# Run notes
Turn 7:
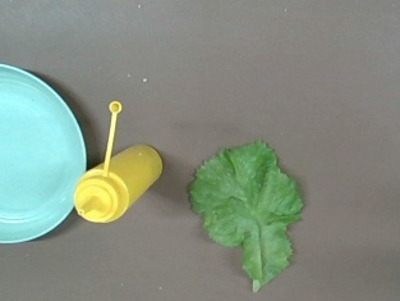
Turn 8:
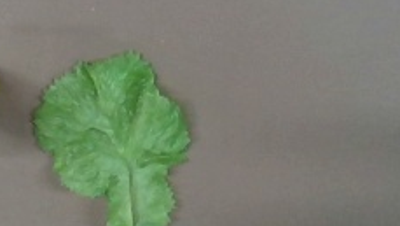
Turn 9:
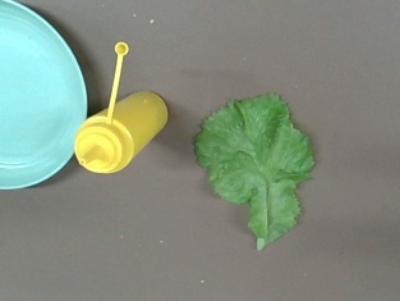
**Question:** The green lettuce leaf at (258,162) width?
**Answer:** 0.112 meters

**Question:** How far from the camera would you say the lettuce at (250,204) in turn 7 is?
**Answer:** 0.551 meters

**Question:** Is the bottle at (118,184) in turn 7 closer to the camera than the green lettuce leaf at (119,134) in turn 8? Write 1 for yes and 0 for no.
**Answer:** 1

